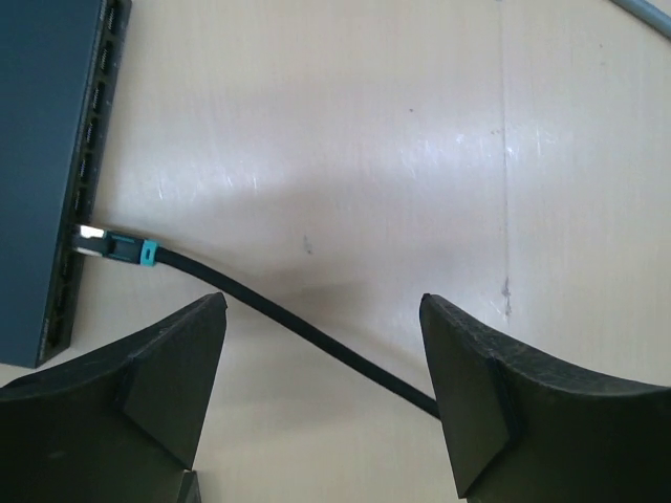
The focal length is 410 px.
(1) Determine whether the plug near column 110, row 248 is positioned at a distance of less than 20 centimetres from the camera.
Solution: Yes.
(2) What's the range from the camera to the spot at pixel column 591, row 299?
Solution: Estimated at 21.4 centimetres.
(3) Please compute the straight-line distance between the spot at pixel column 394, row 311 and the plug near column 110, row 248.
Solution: About 13.1 centimetres, straight-line.
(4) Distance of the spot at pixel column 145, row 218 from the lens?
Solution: It's 18.4 centimetres away.
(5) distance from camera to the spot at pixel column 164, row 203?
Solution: Somewhere near 18.5 centimetres.
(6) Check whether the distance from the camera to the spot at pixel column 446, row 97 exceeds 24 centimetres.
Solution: No.
